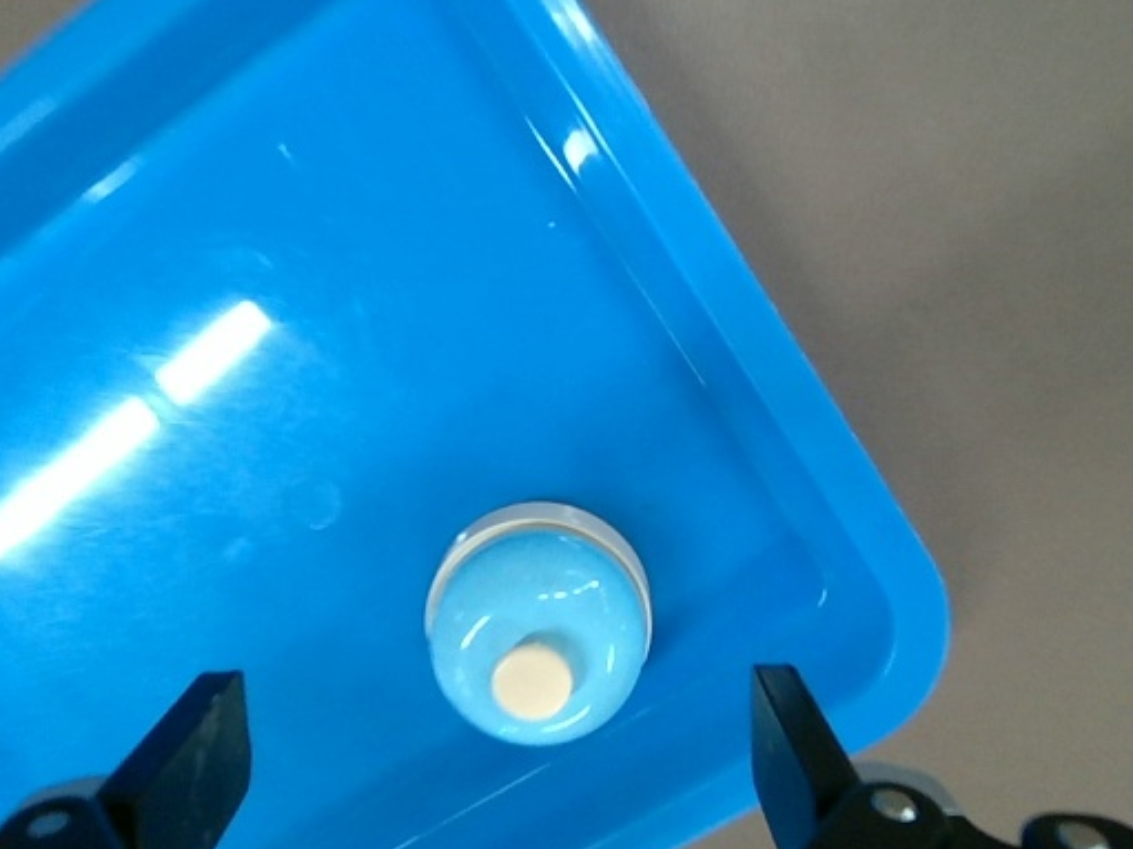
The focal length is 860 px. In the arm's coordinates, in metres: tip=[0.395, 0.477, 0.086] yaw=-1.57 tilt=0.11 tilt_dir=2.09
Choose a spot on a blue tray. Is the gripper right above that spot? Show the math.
Blue tray: pixel (344, 136)
Spot straight below the gripper: (533, 555)
Offset right in the picture ≈ -0.052 m
Offset up in the picture ≈ 0.111 m
Picture right, in the arm's axes = (cos(yaw), sin(yaw)) = (cos(-1.57), sin(-1.57)) = (0.001, -1.000)
Picture up, in the arm's axes = (-sin(yaw), cos(yaw)) = (1.000, 0.001)
Move = offset right × picture right + offset up × picture up = -0.052 × (0.001, -1.000) + 0.111 × (1.000, 0.001) = (0.111, 0.052) m
Target = tip + move = (0.395, 0.477) + (0.111, 0.052) = (0.506, 0.529) m
Distance to move = √(0.111² + 0.052²) = 0.123 m
Lined up (within 0.02 m)? 0.123 ≥ 0.02, so no
